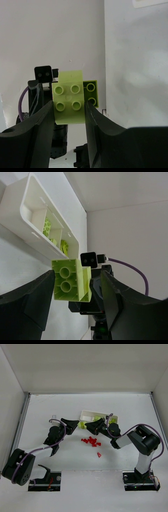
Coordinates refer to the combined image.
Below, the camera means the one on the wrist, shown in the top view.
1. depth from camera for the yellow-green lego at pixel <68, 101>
About 13.9 centimeters
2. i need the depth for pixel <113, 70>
About 50.0 centimeters
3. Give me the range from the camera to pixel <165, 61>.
About 20.6 centimeters
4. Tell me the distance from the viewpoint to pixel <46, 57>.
About 68.8 centimeters
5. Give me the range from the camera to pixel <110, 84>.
About 57.5 centimeters
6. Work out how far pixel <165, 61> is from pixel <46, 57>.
About 57.8 centimeters
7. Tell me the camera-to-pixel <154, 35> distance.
About 22.9 centimeters
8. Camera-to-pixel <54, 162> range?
About 45.7 centimeters
